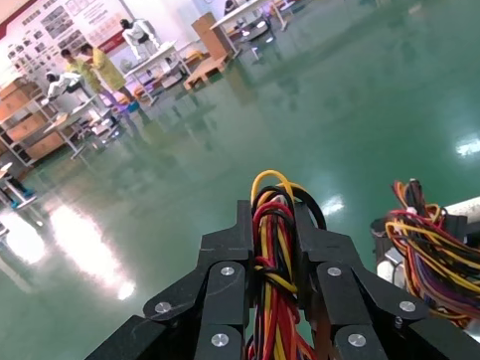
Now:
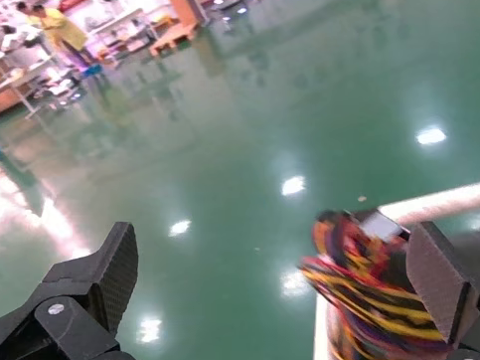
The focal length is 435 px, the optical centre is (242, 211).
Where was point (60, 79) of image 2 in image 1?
[100, 119]
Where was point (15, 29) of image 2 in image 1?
[58, 76]
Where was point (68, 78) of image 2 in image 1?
[107, 117]
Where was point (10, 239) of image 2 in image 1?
[61, 274]
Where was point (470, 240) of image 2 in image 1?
out of view
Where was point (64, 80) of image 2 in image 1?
[104, 119]
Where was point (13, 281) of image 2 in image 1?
[67, 313]
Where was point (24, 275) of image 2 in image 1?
[77, 307]
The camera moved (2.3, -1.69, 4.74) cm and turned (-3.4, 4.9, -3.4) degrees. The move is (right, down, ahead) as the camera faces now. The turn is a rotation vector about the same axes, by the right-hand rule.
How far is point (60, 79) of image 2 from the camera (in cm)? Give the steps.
In image 1: (100, 119)
Lens distortion: small
Corrected for the turn = (100, 119) rotated by (3.4, -4.9, 3.4) degrees = (62, 78)
Shift in x = 62 − 60 = 2 px, too small to triangulate
Depth ≈ 800.0 cm
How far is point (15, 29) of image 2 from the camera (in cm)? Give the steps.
In image 1: (58, 76)
Lens distortion: small
Corrected for the turn = (58, 76) rotated by (3.4, -4.9, 3.4) degrees = (18, 28)
Shift in x = 18 − 15 = 3 px, too small to triangulate
Depth ≈ 752.2 cm
